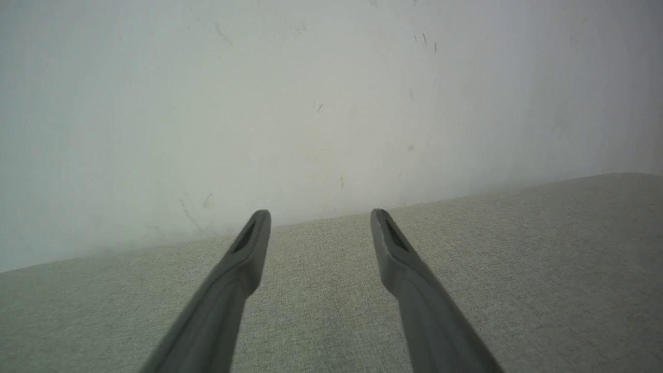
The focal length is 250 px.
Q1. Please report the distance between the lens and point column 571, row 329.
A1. 15.4 cm

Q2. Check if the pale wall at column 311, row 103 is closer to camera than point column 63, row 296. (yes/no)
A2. No

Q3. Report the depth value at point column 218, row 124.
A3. 37.7 cm

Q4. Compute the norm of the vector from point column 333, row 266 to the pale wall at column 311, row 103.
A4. 24.8 cm

